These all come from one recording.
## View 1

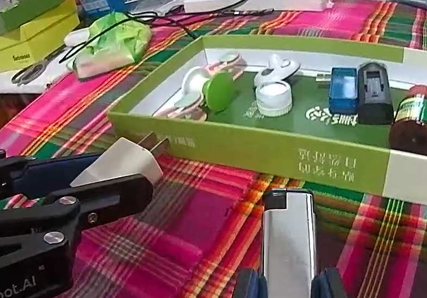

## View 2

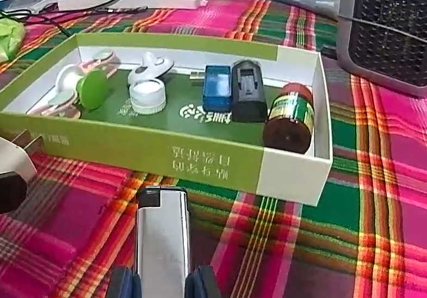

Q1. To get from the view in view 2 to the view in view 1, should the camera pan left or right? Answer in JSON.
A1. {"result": "left"}

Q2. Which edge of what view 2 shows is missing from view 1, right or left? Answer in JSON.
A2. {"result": "right"}

